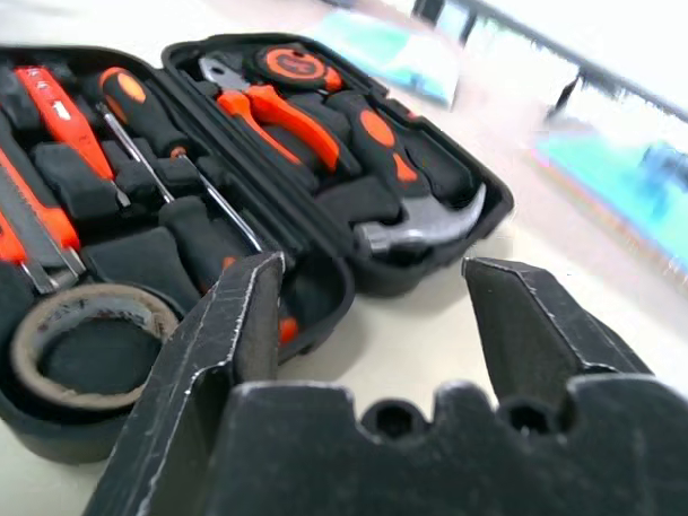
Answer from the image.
| point (569, 258) vs point (371, 330) nearer camera | point (371, 330) |
| d(point (423, 191), point (371, 330)) | 10.3 cm |
| depth at point (104, 436) | 13.8 cm |
| point (449, 270) depth estimate | 27.4 cm |
| point (423, 191) depth from viewpoint | 27.9 cm |
| greater camera distance (point (320, 181), point (185, 244)) | point (320, 181) |
